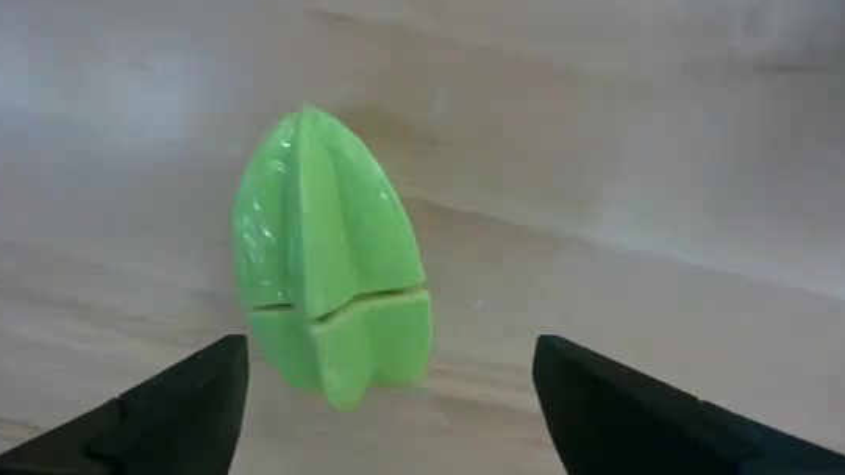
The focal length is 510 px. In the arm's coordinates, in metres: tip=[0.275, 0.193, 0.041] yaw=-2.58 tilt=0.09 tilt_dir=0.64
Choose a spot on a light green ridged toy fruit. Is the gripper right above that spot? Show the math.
Light green ridged toy fruit: at (328, 269)
Going straight down, the gripper lands at: (404, 325)
Gap right in the picture ≈ -0.017 m
Gap up in the picture ≈ 0.016 m
Picture right, in the arm's axes = (cos(yaw), sin(yaw)) = (cos(-2.58), sin(-2.58)) = (-0.846, -0.533)
Picture up, in the arm's axes = (-sin(yaw), cos(yaw)) = (0.533, -0.846)
Move = gap right × picture right + gap up × picture up = -0.017 × (-0.846, -0.533) + 0.016 × (0.533, -0.846) = (0.023, -0.004) m
Target = tip + move = (0.275, 0.193) + (0.023, -0.004) = (0.298, 0.189) m
Distance to move = √(0.023² + (-0.004)²) = 0.023 m
Lined up (within 0.02 m)? 0.023 ≥ 0.02, so no
